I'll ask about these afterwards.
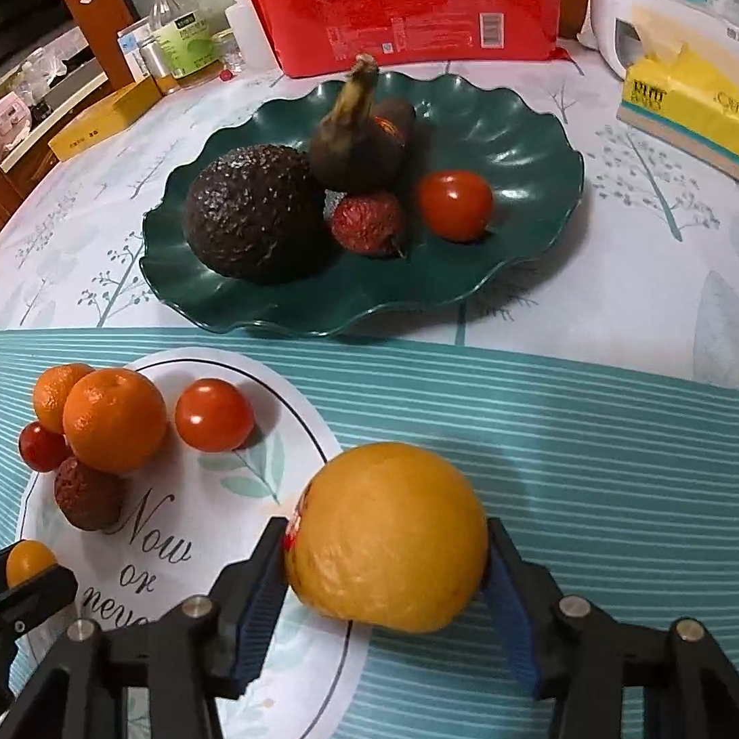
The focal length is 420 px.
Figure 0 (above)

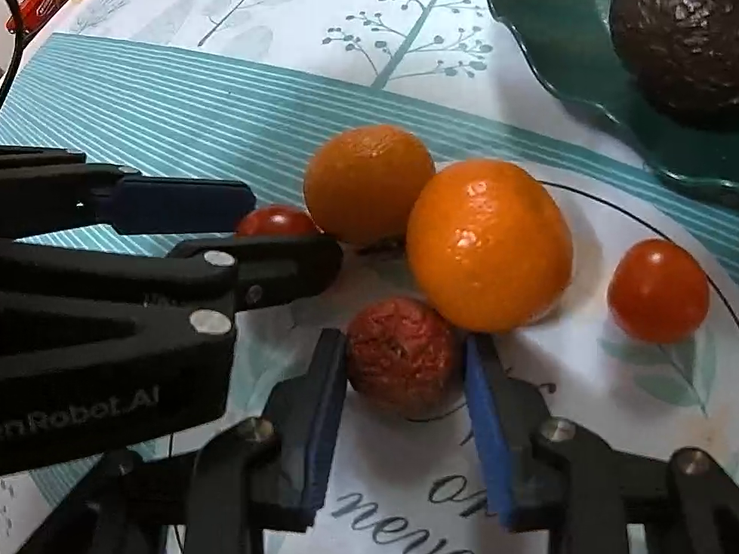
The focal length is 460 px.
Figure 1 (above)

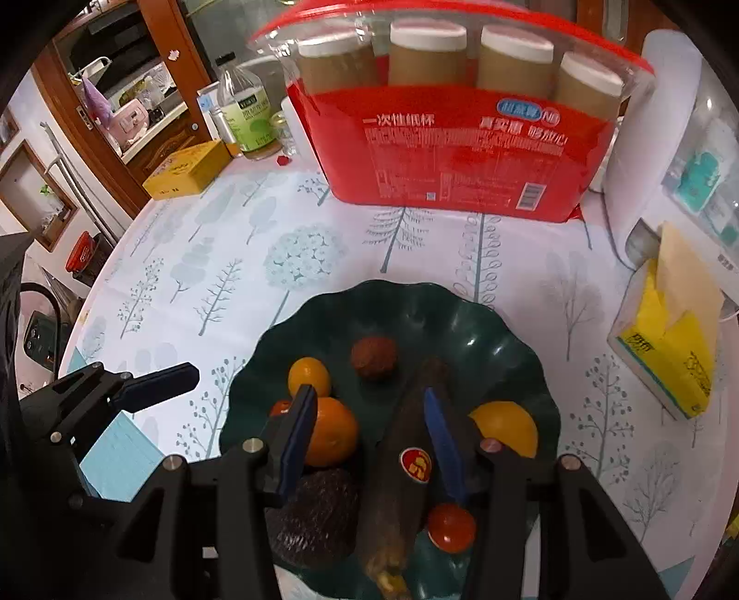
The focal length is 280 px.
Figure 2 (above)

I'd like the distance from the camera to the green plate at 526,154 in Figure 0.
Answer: I'd say 0.182 m.
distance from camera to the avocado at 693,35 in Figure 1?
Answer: 0.107 m from the camera.
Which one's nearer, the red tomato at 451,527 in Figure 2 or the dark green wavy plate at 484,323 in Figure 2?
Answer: The red tomato is the nearer one.
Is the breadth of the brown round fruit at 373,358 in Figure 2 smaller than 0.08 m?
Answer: Yes
